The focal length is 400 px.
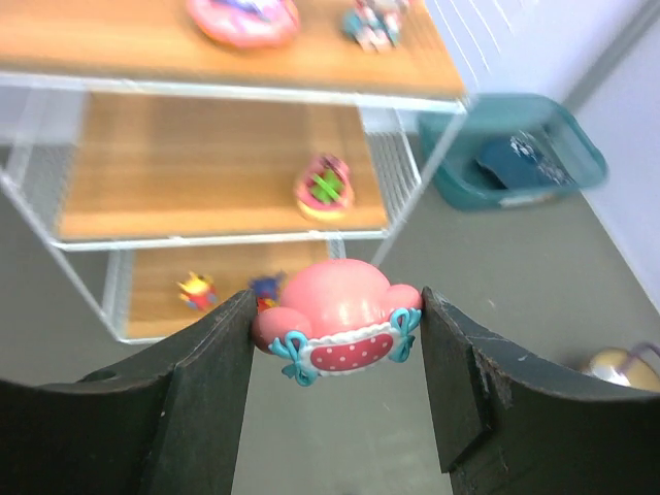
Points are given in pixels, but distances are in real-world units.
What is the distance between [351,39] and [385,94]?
0.048 m

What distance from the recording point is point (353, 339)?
120 mm

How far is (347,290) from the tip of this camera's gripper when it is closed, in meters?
0.024

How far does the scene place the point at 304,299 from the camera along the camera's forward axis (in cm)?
12.7

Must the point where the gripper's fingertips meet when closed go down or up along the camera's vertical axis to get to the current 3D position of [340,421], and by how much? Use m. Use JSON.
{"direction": "down", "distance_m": 0.211}

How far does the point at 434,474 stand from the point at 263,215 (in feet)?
1.336

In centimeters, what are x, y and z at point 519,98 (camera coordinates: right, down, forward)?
(39.0, -31.7, 84.8)

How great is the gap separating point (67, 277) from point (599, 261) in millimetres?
909

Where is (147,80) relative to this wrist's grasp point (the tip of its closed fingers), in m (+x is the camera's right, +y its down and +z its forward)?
(-0.102, -0.110, 0.067)

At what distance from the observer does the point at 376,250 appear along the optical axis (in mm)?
683

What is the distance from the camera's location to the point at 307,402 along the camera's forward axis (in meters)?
0.538

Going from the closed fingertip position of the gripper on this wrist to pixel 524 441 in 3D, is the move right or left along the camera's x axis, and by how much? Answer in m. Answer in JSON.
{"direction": "right", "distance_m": 0.029}

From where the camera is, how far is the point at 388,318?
12.5 cm

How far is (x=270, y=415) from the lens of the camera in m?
0.522

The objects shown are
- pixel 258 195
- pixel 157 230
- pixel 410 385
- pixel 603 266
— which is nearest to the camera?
pixel 157 230

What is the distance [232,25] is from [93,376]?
0.668 ft

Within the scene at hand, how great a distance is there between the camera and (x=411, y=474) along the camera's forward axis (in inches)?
20.32

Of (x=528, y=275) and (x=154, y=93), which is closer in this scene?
(x=154, y=93)

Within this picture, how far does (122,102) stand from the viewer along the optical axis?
1.372 ft

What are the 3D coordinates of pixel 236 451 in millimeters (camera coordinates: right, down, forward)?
(-29, 60, 118)

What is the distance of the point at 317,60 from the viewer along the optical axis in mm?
244

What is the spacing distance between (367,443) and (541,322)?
363 millimetres

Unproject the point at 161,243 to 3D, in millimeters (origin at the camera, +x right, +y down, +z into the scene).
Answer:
(-153, -4, 353)

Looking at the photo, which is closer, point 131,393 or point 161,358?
point 131,393

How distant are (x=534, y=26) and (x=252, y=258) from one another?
64.9cm

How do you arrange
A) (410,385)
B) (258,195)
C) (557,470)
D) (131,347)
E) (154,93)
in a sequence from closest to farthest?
1. (557,470)
2. (154,93)
3. (258,195)
4. (131,347)
5. (410,385)
